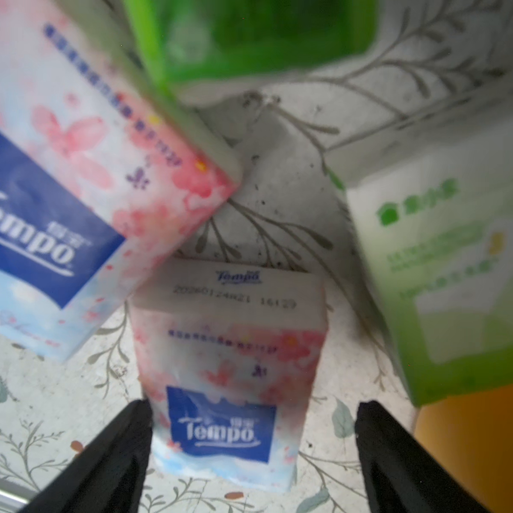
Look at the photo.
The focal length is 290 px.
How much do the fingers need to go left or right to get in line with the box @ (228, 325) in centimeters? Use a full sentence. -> With respect to the gripper tips, the lateral displacement of the box @ (228, 325) is 0.8 centimetres to the left.
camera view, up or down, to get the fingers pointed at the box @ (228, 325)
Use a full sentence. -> The gripper, to aim squarely at the box @ (228, 325), must move in the image up.
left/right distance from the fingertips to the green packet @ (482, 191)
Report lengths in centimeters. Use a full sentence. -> Measured sideways from the fingers, the position of the green packet @ (482, 191) is 4.7 centimetres to the right.
